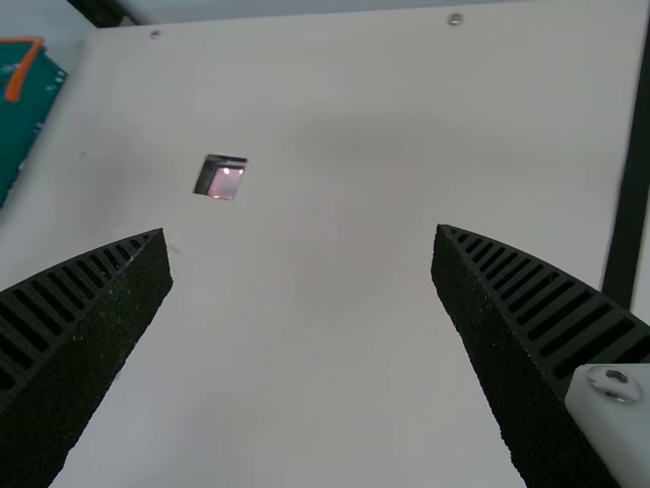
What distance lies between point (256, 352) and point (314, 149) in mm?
211

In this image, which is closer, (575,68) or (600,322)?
(600,322)

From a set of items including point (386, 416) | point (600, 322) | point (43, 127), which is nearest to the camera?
point (600, 322)

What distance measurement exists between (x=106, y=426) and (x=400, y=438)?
0.31 metres

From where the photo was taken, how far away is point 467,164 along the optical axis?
13.79 inches

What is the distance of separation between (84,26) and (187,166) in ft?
1.63

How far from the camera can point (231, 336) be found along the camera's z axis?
0.39m

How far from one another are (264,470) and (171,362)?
0.15m

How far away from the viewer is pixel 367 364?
334mm

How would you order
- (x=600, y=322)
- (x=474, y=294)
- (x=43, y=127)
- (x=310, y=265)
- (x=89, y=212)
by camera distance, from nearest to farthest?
(x=600, y=322), (x=474, y=294), (x=310, y=265), (x=89, y=212), (x=43, y=127)

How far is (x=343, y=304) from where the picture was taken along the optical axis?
35.7 cm

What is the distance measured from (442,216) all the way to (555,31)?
0.20 metres

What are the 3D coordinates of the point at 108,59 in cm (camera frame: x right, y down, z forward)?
(-34.1, -28.8, 61.8)

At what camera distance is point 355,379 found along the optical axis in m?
0.33

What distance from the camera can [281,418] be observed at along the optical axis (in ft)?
1.14

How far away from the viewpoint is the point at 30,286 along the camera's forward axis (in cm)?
8.1

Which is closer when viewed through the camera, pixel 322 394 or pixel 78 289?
pixel 78 289

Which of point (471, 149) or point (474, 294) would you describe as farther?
point (471, 149)

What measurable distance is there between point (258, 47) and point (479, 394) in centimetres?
45.7

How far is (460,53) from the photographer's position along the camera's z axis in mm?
386

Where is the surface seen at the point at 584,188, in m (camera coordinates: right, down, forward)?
(0.202, -0.043, 0.309)

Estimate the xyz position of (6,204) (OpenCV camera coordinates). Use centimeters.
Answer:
(-49.4, -6.0, 61.0)

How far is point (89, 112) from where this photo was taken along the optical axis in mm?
594
